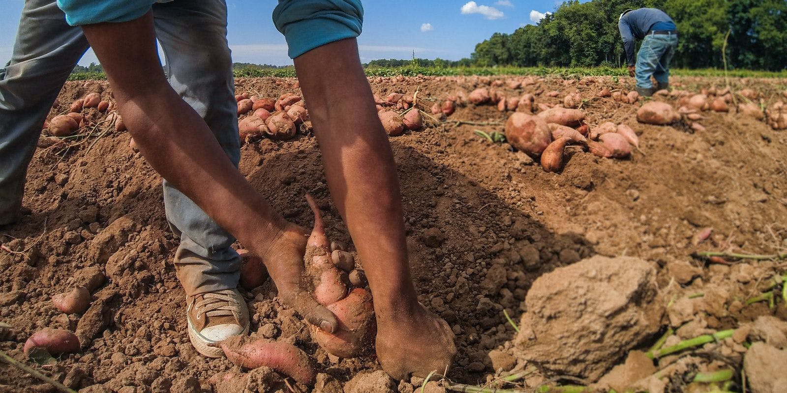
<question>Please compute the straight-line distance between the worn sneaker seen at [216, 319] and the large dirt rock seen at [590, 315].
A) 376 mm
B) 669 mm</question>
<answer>B)</answer>
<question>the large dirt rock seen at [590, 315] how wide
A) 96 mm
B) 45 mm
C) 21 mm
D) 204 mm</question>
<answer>D)</answer>
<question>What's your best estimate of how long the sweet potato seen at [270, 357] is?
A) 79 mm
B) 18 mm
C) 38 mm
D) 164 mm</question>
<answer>D)</answer>
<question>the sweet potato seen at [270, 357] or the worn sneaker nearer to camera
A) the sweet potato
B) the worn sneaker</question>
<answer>A)</answer>
